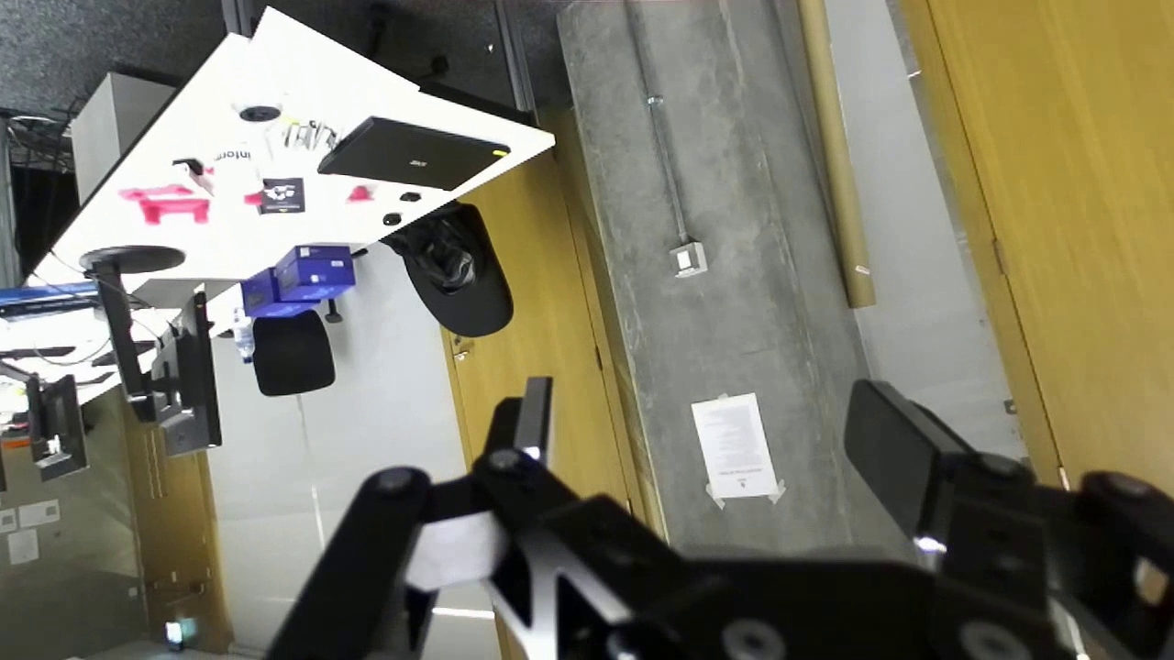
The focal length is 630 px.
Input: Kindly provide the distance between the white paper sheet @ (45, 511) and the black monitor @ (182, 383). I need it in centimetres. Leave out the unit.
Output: 602.8
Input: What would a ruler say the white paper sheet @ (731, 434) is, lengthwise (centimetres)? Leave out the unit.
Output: 29.7
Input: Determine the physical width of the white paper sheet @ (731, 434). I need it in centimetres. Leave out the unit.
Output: 19.3
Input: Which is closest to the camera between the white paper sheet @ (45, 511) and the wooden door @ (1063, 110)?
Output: wooden door
